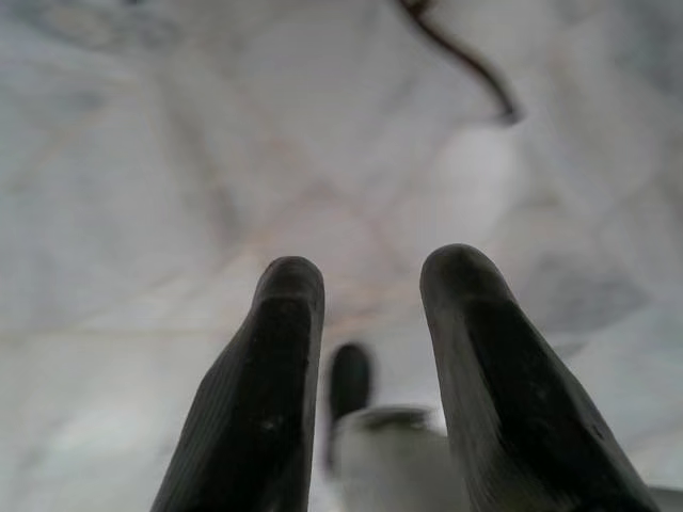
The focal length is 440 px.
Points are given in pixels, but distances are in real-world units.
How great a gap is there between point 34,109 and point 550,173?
0.87 m

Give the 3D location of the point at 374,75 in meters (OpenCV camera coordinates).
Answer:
(0.050, -0.307, 0.735)

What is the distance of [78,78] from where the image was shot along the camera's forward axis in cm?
72.9

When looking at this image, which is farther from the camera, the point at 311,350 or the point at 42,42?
the point at 42,42

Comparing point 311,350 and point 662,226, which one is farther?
point 662,226

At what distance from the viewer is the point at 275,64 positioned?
2.403 ft

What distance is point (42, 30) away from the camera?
2.431ft

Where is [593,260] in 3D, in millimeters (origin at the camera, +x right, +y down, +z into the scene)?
(413, 8, 715)

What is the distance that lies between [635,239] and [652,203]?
7.3cm

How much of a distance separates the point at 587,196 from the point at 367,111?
1.305ft

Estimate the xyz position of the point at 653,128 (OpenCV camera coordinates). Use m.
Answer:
(0.540, -0.223, 0.752)

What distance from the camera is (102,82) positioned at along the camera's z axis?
0.73 metres

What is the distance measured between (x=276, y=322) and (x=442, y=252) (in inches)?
2.01

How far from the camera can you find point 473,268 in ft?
0.30

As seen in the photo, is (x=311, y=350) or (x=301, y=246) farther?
(x=301, y=246)

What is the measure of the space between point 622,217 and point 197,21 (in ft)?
2.60

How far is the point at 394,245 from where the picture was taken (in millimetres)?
671

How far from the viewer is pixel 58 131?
721mm

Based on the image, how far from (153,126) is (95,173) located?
4.78 inches

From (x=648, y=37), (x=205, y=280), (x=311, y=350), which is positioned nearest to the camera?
(x=311, y=350)

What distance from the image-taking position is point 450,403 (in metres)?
0.07

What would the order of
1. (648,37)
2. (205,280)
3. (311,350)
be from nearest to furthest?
(311,350) < (205,280) < (648,37)

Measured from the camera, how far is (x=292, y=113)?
0.72 meters
